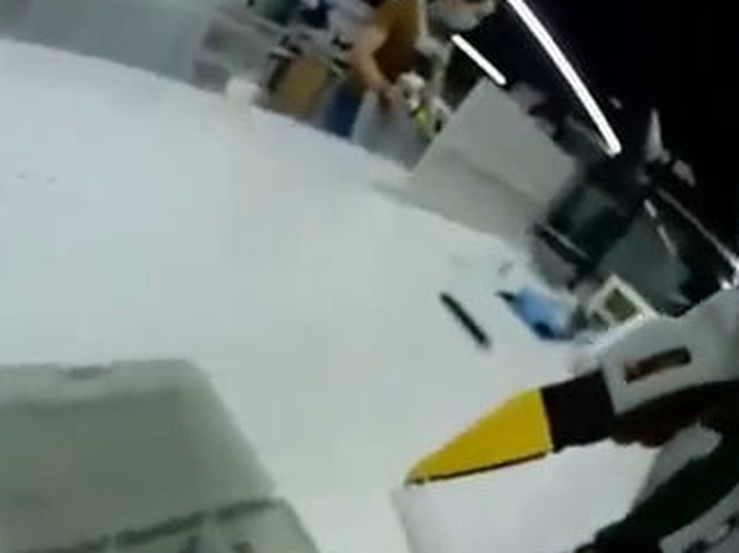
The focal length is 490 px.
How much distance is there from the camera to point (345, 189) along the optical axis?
989 millimetres

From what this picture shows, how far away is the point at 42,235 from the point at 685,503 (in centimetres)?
48.3

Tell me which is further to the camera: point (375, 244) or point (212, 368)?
point (375, 244)

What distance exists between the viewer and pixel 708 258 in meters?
4.10

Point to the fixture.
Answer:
[129,519]

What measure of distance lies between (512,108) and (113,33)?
39.65 inches

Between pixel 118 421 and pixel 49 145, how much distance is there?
16.27 inches

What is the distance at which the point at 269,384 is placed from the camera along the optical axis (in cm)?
39.2

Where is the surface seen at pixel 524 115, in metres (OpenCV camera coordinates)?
(0.418, -0.459, 1.261)

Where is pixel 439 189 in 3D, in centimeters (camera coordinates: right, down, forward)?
(18.1, -23.3, 126.7)

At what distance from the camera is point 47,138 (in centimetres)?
49.5

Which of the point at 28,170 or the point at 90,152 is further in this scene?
the point at 90,152

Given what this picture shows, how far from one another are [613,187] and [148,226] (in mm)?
2140

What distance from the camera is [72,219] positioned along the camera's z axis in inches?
16.12

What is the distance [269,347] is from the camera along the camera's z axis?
43.2cm

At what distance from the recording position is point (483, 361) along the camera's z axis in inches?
27.25

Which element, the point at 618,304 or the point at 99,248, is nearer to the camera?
the point at 99,248

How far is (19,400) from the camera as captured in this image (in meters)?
0.22
